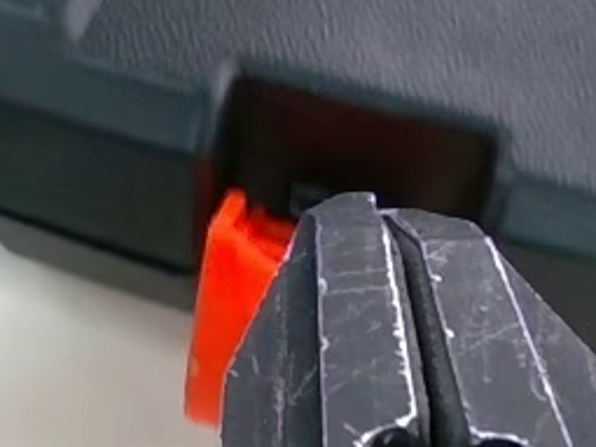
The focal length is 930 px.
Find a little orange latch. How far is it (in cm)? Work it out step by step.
Pixel: (246, 244)
Edge pixels: (185, 399), (258, 211)
Size in pixels = √((258 - 185)² + (399 - 211)²) = 202 px
Real size ≈ 2.9 cm
Depth = focal length · real size / size in pixels = 930 · 2.9 / 202 = 13.4 cm
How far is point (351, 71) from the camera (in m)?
0.13
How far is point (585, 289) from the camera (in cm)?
12.9
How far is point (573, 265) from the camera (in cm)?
12.6
